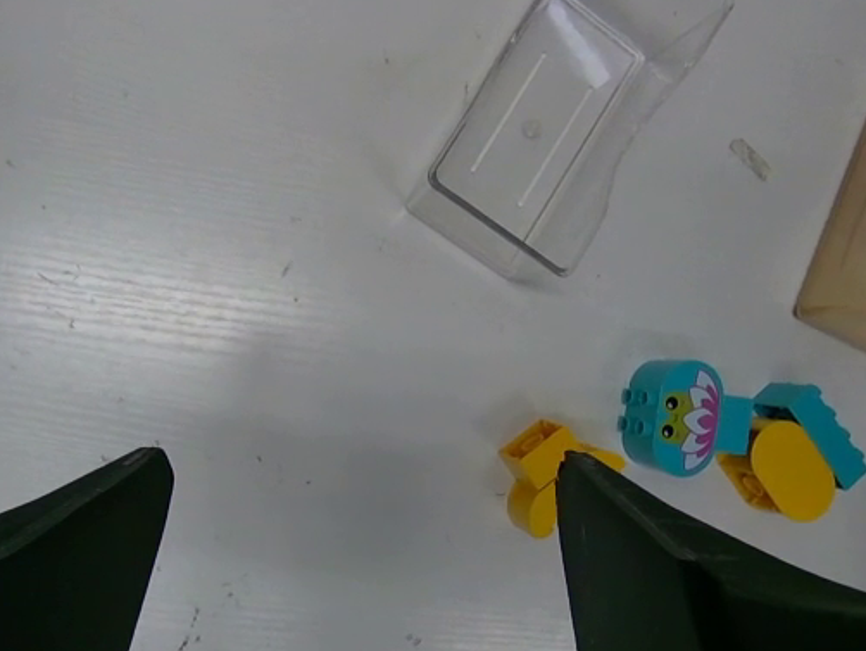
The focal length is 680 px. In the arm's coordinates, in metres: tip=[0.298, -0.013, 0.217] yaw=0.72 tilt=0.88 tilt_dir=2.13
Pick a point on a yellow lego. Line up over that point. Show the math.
Yellow lego: pixel (784, 475)
Spot straight below the gripper: (290, 414)
Error right in the image ≈ 0.270 m
Error up in the image ≈ -0.032 m
Image right, in the arm's axes = (cos(yaw), sin(yaw)) = (cos(0.72), sin(0.72)) = (0.752, 0.659)
Image up, in the arm's axes = (-sin(yaw), cos(yaw)) = (-0.659, 0.752)
Move = error right × image right + error up × image up = 0.270 × (0.752, 0.659) + (-0.032) × (-0.659, 0.752) = (0.224, 0.154) m
New position = tip + move = (0.298, -0.013) + (0.224, 0.154) = (0.522, 0.141) m
Length of the move = √(0.224² + 0.154²) = 0.272 m
Lined up before moving (within 0.02 m)? 0.272 ≥ 0.02, so no
